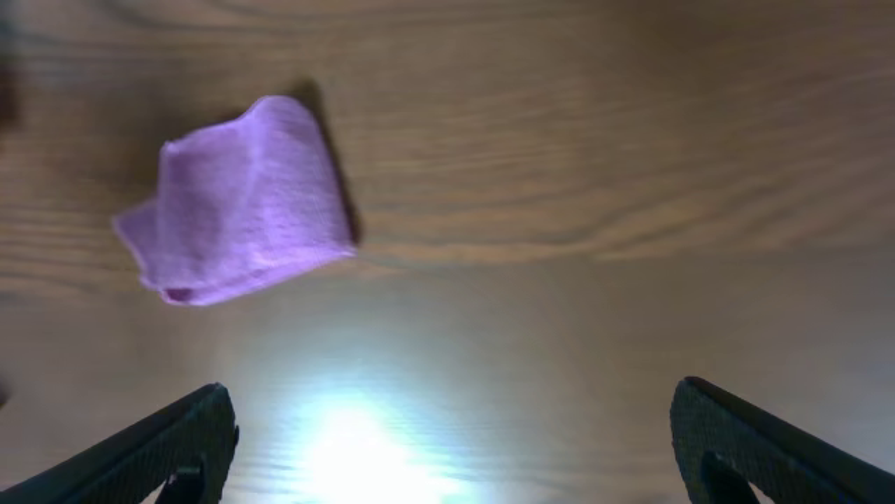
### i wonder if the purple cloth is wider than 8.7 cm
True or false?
True.

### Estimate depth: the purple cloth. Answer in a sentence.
In camera coordinates, the purple cloth has a depth of 32.0 cm.

